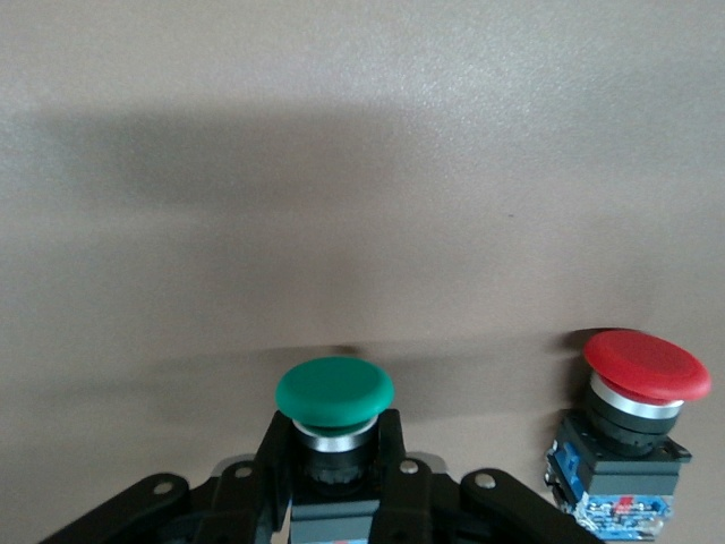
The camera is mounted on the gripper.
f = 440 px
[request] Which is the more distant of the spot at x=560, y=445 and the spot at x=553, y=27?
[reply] the spot at x=560, y=445
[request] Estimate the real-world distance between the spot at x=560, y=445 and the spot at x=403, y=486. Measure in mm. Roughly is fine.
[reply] 99 millimeters
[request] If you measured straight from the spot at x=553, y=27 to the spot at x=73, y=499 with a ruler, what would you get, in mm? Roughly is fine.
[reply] 253 millimeters
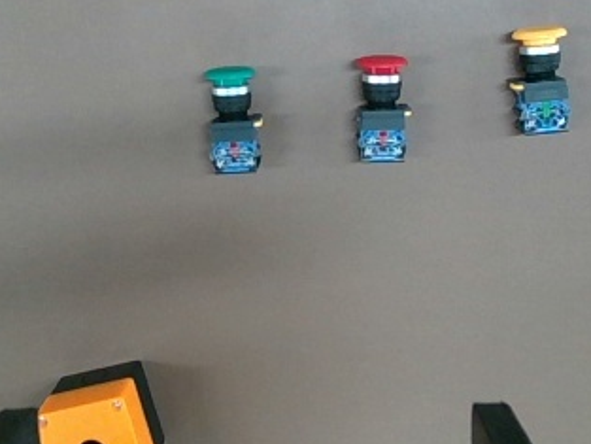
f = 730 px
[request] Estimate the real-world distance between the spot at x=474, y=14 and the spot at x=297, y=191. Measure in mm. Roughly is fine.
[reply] 192 millimeters
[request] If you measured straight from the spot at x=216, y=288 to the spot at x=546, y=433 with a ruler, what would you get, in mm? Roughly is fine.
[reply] 304 millimeters
